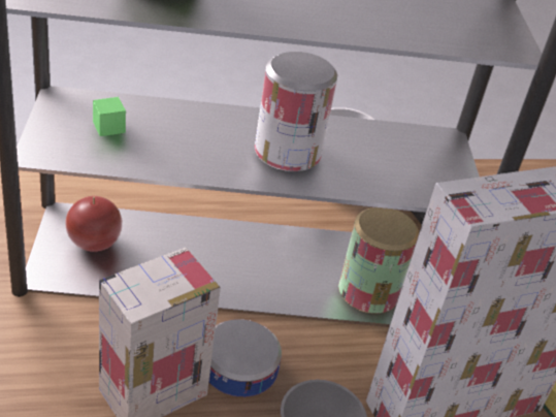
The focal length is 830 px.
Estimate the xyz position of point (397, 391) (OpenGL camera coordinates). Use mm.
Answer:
(118, -181, -838)

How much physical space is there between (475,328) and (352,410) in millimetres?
175

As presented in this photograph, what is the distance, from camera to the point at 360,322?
994 millimetres

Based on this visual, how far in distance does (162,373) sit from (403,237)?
1.035ft

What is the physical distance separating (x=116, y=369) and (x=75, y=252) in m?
0.251

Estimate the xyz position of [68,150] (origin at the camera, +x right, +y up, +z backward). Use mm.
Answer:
(-223, 62, -876)

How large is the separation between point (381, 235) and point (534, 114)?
0.750 feet

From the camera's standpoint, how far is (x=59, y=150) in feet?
2.868

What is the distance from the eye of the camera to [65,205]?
42.39 inches

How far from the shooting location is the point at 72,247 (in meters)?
1.020

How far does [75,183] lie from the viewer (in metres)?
1.123

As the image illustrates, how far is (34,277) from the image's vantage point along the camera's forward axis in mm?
973

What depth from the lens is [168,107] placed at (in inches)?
37.89

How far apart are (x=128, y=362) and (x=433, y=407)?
12.14 inches

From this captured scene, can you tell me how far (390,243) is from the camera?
3.077 feet

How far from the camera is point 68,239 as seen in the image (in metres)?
1.029

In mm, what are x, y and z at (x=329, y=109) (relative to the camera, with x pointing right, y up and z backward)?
(54, 102, -868)
